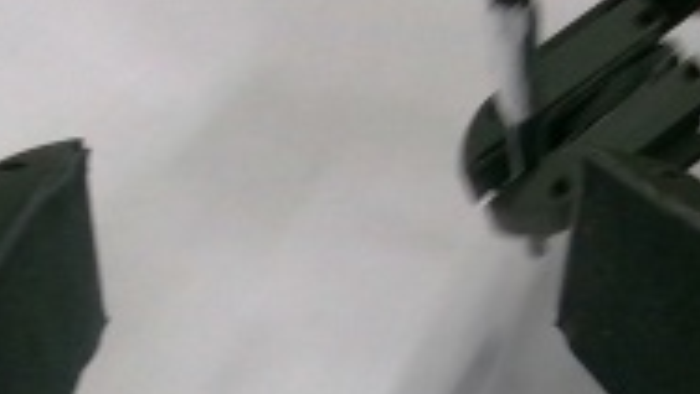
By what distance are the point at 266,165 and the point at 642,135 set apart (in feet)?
0.363

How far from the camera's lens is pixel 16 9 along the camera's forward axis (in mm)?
236

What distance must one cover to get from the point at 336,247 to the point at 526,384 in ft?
0.218

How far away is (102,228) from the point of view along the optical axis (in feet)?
0.671

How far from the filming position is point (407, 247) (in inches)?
9.50

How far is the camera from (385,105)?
10.76 inches

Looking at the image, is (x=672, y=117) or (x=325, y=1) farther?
(x=325, y=1)

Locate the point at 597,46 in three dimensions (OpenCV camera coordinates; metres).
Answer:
(0.049, -0.030, 0.170)

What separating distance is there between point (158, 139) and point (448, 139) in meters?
0.099

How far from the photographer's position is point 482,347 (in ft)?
0.755

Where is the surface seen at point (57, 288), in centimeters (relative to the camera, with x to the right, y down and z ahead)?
(-3.5, 1.1, 9.4)

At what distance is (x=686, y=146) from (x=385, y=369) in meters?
0.092

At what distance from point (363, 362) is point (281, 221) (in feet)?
0.152

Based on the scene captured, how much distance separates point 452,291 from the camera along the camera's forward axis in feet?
0.781

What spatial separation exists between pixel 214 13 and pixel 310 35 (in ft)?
0.110

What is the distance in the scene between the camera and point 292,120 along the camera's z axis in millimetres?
253

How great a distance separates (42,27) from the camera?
23.6 centimetres

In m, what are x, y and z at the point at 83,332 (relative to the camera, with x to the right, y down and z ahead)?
(-0.036, 0.018, 0.104)

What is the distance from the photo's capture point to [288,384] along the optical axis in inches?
7.84
